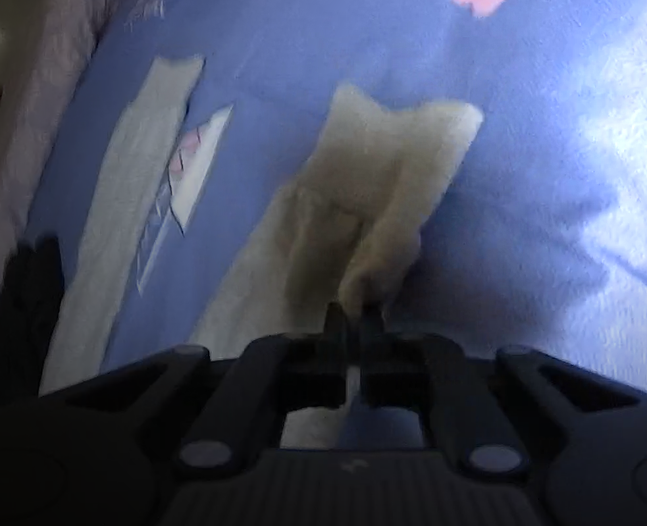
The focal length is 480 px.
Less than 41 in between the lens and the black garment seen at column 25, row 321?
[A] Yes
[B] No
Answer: A
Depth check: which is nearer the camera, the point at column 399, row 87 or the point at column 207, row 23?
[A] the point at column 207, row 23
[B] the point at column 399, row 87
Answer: B
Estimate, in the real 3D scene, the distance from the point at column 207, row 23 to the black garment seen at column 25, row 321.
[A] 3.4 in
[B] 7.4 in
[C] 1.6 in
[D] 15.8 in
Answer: D
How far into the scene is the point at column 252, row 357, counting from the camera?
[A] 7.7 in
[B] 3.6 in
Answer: B
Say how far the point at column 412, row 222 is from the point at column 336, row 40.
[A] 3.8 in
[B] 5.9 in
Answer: B
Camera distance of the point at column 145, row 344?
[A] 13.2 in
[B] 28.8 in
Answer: A
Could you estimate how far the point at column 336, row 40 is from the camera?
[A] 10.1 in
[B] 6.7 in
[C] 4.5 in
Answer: A
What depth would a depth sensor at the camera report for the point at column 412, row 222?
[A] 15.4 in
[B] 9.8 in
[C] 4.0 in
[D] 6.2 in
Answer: D
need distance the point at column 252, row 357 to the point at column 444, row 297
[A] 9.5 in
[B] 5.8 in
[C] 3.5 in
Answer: C
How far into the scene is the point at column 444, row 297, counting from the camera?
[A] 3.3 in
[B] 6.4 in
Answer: B
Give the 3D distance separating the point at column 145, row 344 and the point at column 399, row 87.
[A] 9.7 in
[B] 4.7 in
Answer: A
